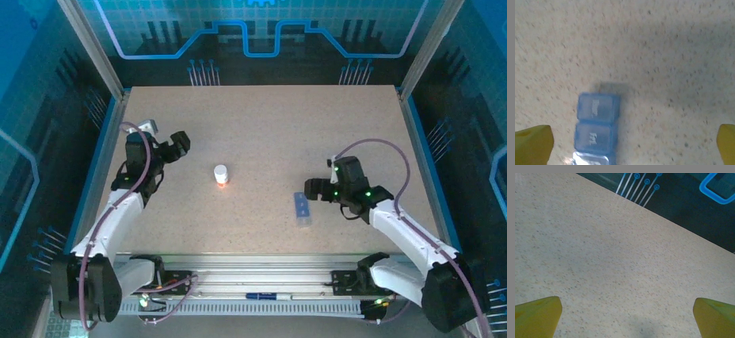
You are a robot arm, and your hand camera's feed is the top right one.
(1) Gripper needs to go left or right to reach the pill box at x=596, y=131? Reply in plain English.
Solution: Relative to the end effector, the pill box at x=596, y=131 falls on the left.
